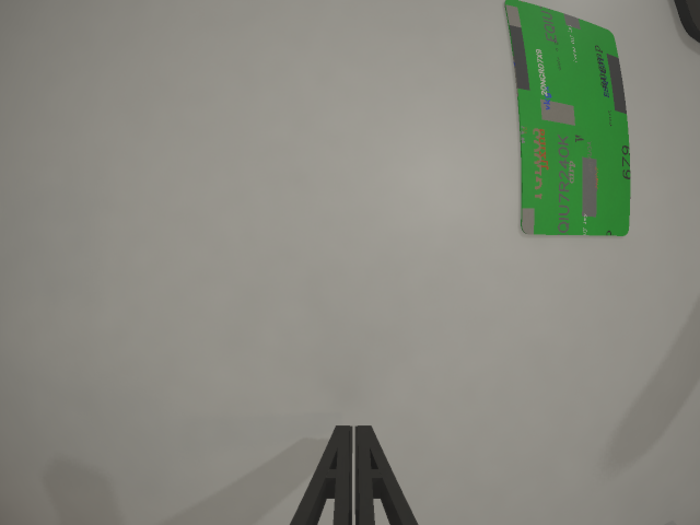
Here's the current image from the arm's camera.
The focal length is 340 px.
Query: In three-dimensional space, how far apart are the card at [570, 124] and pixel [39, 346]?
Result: 24 cm.
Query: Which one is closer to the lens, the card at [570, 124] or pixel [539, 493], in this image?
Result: The card at [570, 124].
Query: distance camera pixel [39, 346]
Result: 11 cm.
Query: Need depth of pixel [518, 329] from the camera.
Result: 11 cm.
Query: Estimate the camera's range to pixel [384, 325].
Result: 11 cm.
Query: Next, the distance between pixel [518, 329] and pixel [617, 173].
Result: 7 cm.
